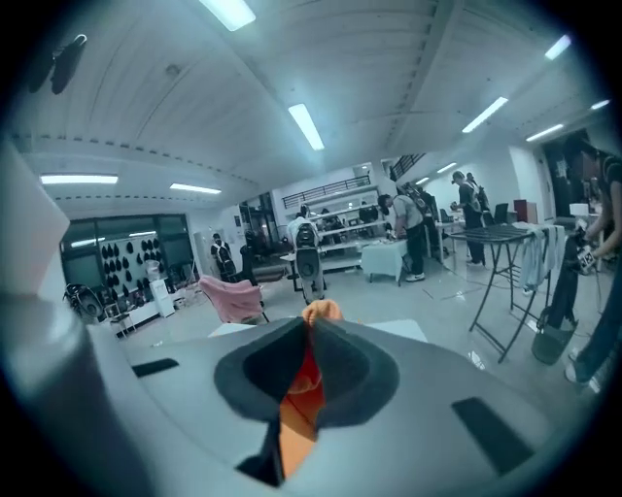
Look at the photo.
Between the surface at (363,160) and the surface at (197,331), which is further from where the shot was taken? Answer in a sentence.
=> The more distant is the surface at (363,160).
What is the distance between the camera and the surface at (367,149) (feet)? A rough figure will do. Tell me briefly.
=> Approximately 10 feet.
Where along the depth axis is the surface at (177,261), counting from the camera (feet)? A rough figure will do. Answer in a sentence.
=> That's 11 feet.
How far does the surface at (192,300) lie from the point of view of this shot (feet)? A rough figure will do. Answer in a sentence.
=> I'd say 10 feet.
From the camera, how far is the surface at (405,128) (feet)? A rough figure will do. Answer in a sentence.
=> It's about 7 feet away.
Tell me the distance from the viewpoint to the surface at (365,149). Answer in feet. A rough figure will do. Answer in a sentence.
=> It's roughly 10 feet from the lens.
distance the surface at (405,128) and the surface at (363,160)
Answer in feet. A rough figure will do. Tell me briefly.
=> approx 5 feet
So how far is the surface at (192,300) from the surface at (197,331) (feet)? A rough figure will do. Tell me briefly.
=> Best guess: 6 feet.
